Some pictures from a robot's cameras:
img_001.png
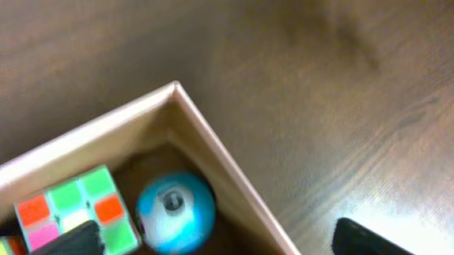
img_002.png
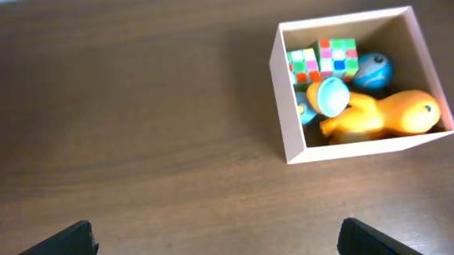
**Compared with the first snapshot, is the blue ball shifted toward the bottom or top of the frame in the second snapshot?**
Top.

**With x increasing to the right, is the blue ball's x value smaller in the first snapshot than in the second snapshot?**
Yes.

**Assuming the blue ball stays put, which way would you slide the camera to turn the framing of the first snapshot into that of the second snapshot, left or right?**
Left.

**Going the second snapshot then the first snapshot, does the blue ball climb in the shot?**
No.

